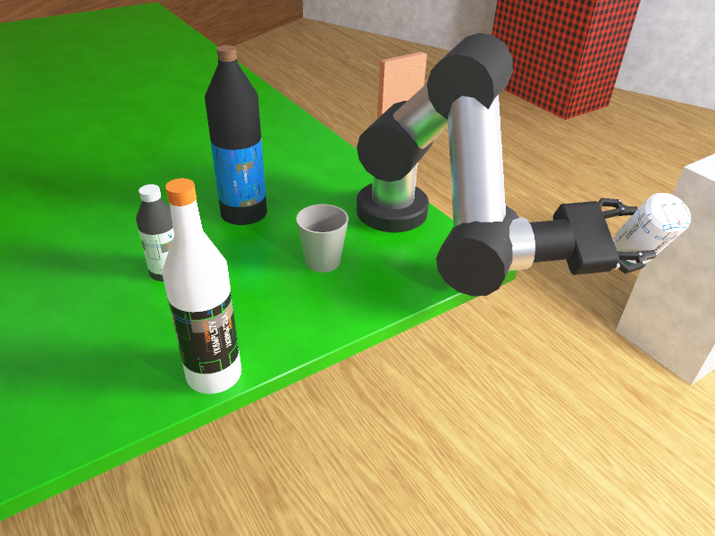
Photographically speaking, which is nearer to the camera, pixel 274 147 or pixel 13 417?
pixel 13 417

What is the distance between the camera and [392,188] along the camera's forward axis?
108.0 centimetres

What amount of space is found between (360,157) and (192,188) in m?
0.457

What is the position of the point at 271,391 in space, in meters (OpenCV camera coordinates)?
(-0.121, 0.174, 0.842)

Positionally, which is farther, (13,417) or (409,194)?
(409,194)

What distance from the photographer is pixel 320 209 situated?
101.5 cm

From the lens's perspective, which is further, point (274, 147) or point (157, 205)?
point (274, 147)

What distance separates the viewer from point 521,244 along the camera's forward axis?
0.890 m

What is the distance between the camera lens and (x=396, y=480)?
1.659m

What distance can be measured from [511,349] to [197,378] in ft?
4.843

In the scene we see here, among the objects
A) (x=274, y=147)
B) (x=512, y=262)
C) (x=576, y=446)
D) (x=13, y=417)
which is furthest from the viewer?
(x=576, y=446)

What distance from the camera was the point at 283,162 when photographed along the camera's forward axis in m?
1.304

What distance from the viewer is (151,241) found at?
933 millimetres

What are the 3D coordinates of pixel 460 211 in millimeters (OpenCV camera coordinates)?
(155, -85, 903)

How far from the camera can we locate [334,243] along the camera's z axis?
0.972m

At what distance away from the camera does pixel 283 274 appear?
100.6cm

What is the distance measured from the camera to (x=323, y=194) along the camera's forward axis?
120.7 centimetres

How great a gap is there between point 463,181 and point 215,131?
0.422m

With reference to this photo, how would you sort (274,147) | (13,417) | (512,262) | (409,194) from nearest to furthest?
(13,417) < (512,262) < (409,194) < (274,147)

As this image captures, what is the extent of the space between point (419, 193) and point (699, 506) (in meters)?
1.222

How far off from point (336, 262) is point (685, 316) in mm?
1387

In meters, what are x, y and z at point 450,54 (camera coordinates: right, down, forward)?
(0.138, -0.319, 0.895)

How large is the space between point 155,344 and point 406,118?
532 mm
